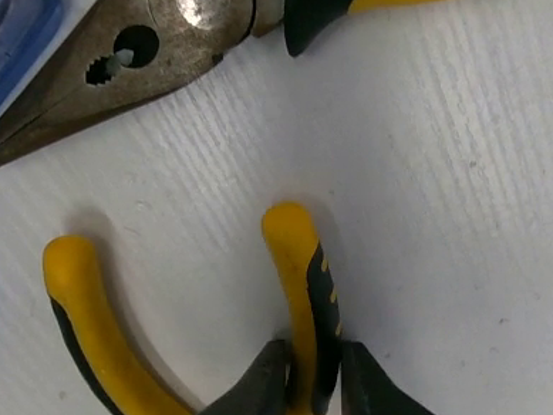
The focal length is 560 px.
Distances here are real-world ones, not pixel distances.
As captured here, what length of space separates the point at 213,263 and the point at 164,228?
14 millimetres

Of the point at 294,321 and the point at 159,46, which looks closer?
the point at 159,46

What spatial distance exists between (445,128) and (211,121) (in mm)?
49

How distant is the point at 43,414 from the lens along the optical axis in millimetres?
162

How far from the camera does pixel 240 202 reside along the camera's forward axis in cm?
12.7

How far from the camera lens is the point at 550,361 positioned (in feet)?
0.46

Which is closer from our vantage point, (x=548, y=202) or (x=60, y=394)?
(x=548, y=202)

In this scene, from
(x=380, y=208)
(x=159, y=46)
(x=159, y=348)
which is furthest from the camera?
(x=159, y=348)

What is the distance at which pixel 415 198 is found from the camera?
123 mm

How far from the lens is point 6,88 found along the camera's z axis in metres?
0.11

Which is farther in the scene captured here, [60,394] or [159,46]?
[60,394]

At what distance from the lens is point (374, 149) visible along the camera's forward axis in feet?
0.39

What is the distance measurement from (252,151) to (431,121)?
38 mm

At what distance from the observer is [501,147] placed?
0.12 metres

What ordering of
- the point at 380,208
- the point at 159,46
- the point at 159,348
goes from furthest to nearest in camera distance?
the point at 159,348
the point at 380,208
the point at 159,46

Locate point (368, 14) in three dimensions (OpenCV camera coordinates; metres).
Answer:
(0.018, -0.036, 0.108)

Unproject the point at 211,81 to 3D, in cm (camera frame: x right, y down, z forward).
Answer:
(-1.3, -2.5, 11.6)

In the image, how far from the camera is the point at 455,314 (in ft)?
0.45

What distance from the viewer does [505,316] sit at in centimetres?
13.5

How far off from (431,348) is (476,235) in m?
0.04

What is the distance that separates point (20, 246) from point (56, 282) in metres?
0.02

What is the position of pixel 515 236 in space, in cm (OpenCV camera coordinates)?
(5.5, 0.7, 12.5)

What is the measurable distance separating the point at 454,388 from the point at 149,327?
83 millimetres
